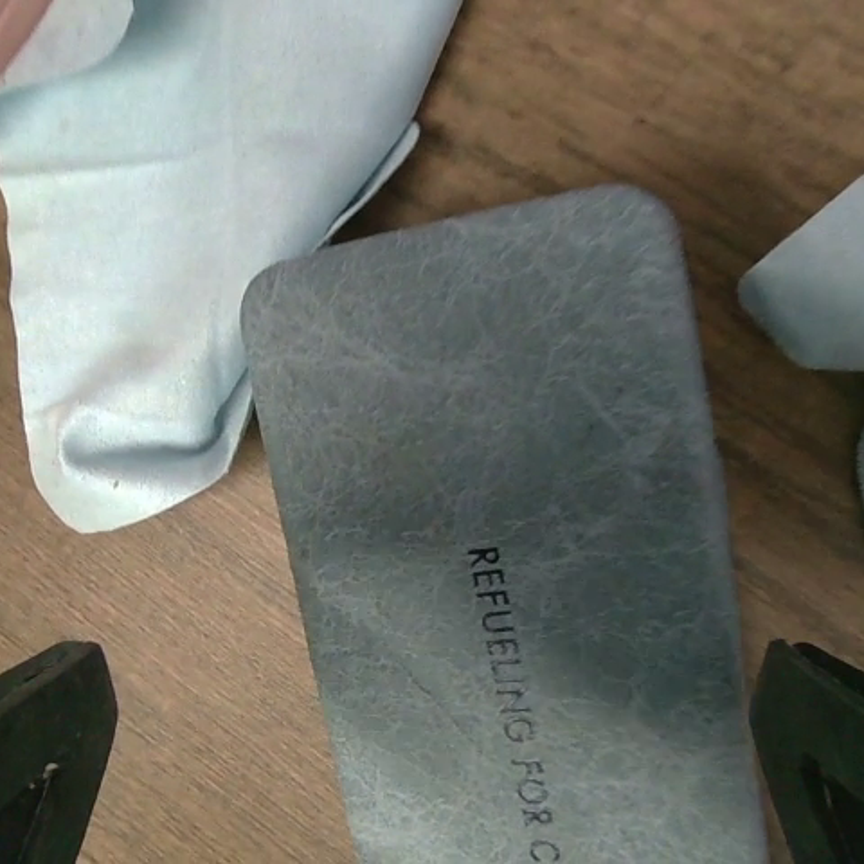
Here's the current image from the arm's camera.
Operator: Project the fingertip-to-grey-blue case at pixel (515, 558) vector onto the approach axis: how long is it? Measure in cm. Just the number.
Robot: 1.4
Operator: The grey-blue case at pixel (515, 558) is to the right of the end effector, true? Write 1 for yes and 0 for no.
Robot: 1
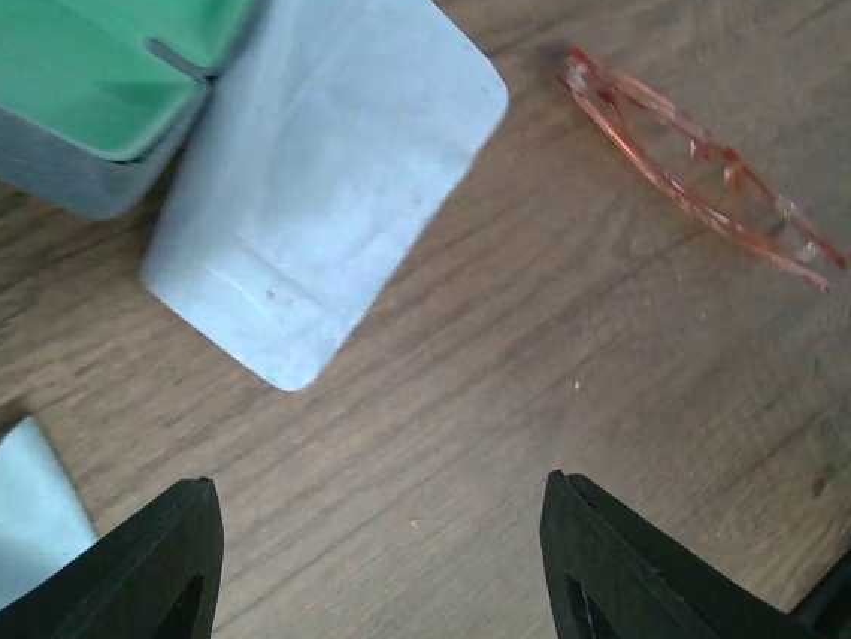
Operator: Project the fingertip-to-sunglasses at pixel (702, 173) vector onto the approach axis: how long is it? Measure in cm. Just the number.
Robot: 18.3
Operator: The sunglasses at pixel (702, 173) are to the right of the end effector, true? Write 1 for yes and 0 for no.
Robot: 1
